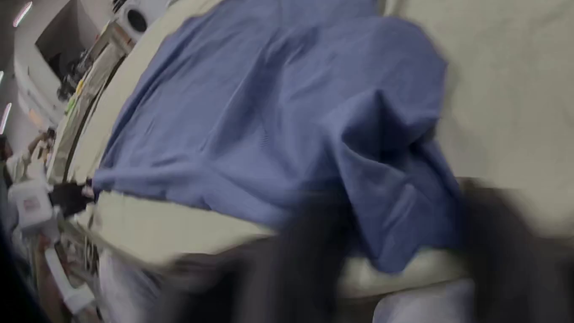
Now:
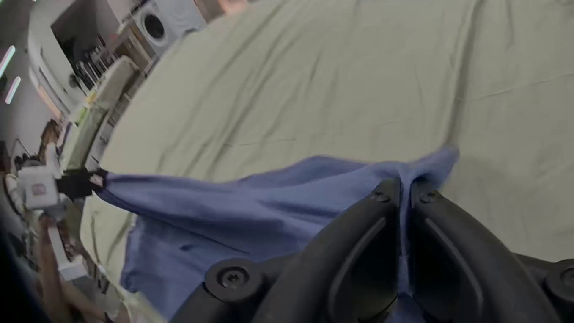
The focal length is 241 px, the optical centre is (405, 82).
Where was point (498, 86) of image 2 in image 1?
out of view
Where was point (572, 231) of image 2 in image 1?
[558, 7]
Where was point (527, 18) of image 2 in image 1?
out of view
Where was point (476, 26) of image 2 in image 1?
out of view
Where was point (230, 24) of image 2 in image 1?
out of view
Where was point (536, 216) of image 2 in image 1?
out of view
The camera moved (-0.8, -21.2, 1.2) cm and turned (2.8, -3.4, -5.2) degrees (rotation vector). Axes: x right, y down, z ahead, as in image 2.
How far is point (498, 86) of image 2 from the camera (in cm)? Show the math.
In image 1: out of view, so can't triangulate
Depth by eye ~ 34.8 cm
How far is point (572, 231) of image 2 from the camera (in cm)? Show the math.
In image 1: (558, 7)
Lens distortion: too large to triangulate
Depth by eye ~ 18.6 cm
